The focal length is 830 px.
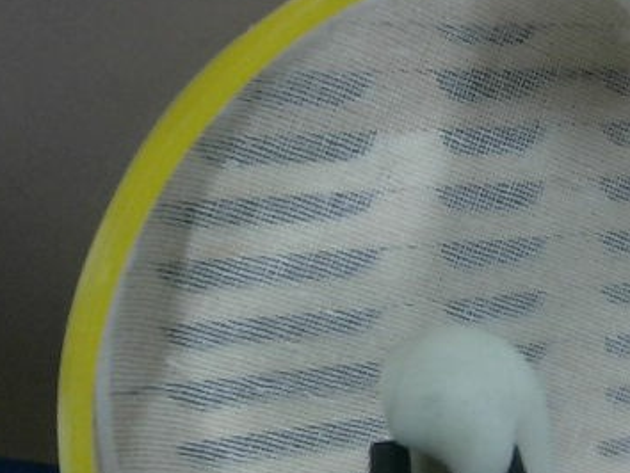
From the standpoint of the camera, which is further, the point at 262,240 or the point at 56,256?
the point at 56,256

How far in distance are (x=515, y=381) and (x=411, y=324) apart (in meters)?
0.047

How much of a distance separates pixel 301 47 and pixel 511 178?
6.7 centimetres

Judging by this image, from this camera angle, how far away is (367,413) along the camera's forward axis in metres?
0.217

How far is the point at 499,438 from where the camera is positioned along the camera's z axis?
155 millimetres

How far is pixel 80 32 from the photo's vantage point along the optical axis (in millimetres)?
217

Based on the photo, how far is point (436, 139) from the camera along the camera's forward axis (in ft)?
0.687

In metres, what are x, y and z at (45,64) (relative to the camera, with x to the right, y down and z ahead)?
(-0.069, -0.044, 0.217)

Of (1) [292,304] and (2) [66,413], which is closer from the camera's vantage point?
(2) [66,413]

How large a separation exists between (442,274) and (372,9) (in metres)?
0.071

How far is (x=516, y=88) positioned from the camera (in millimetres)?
210

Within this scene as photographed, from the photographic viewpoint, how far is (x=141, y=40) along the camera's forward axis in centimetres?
22.0

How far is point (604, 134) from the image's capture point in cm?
21.9

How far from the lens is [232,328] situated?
0.677 ft

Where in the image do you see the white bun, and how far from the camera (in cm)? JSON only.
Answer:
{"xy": [461, 399], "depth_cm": 16.4}

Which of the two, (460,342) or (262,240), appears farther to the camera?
(262,240)

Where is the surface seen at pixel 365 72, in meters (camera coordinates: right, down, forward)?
(0.012, -0.040, 0.200)

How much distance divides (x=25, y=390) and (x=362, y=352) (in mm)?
92

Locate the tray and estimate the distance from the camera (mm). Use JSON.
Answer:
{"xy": [605, 217], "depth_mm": 224}
